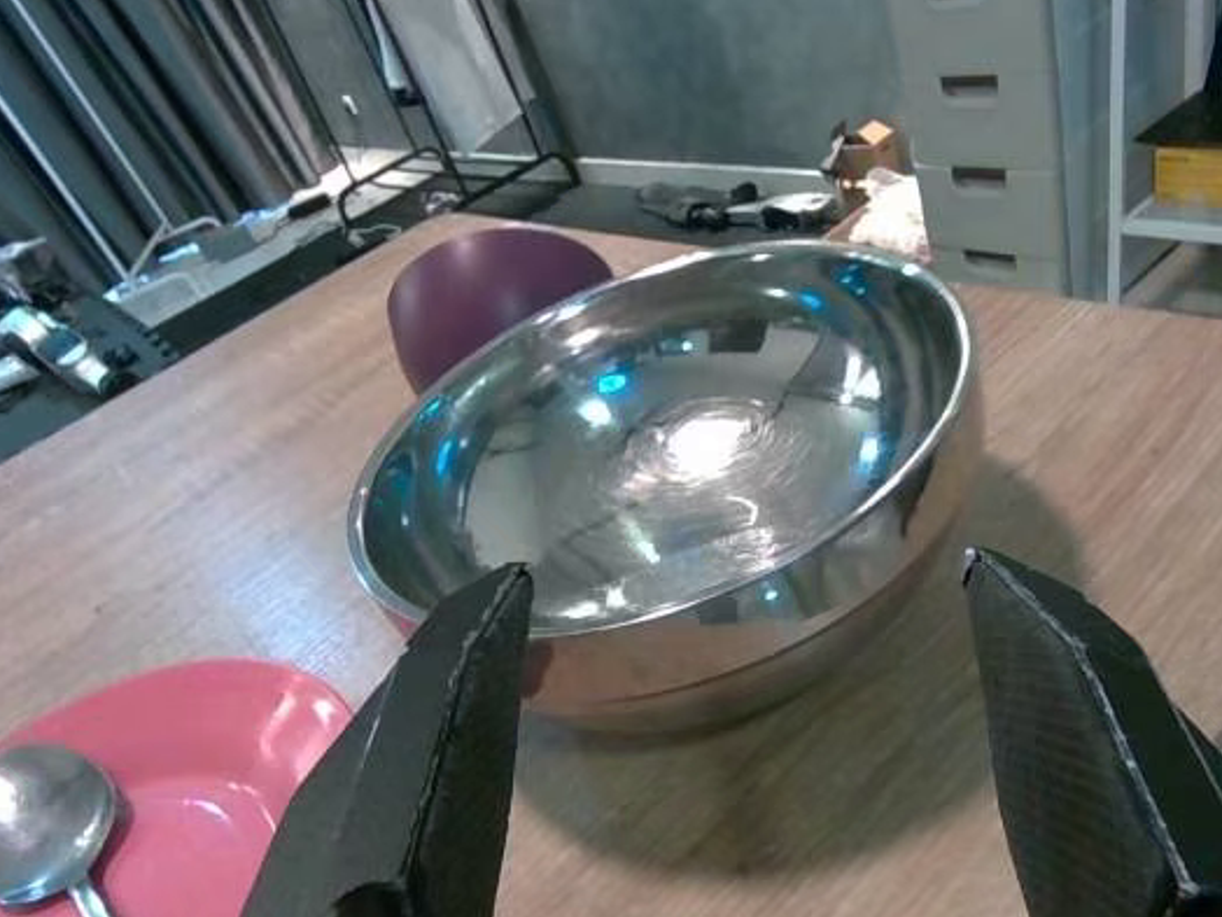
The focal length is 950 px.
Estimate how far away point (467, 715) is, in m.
0.079
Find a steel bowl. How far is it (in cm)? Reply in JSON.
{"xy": [721, 444], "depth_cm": 27.5}
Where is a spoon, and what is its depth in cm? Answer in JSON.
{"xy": [38, 801], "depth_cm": 27.2}
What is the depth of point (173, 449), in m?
0.524
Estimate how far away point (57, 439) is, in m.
0.601
